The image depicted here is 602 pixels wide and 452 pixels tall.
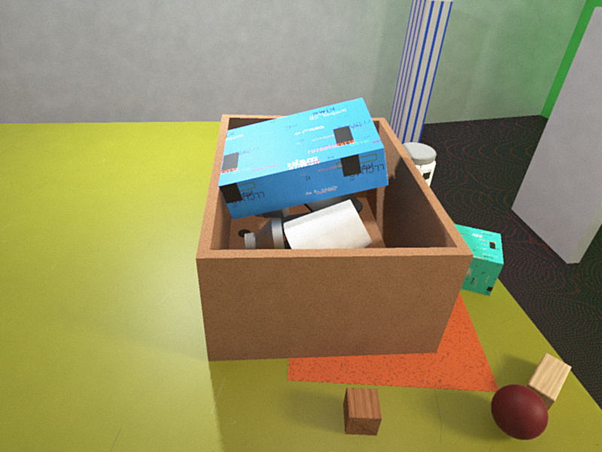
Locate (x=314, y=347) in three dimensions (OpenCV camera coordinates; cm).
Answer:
(1.8, 15.4, 52.9)

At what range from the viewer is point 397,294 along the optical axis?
1.591 ft

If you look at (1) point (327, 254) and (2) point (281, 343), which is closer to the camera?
(1) point (327, 254)

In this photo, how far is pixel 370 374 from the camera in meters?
0.53

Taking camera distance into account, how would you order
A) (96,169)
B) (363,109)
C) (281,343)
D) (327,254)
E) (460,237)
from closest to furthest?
(327,254), (460,237), (281,343), (363,109), (96,169)

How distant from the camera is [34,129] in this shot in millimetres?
1053

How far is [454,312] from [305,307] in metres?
0.26

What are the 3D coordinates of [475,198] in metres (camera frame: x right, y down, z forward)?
(1.150, -0.181, 2.752)

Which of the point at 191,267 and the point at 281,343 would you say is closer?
the point at 281,343

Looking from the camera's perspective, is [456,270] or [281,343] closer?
[456,270]

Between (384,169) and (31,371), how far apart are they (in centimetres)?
50.3

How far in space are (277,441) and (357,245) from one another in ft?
0.79

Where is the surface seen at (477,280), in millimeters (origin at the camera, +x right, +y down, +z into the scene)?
(272, 84, 642)

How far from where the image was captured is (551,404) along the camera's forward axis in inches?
19.09

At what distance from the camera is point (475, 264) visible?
2.058 feet

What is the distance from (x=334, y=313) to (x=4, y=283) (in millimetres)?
496

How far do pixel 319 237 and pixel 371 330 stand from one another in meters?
0.13

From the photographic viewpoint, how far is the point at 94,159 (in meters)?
0.94

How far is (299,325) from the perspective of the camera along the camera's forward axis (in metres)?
0.50

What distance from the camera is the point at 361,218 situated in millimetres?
804

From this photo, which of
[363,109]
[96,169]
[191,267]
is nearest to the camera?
[363,109]

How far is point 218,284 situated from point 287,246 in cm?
17.1

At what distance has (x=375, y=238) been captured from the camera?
75.3 cm
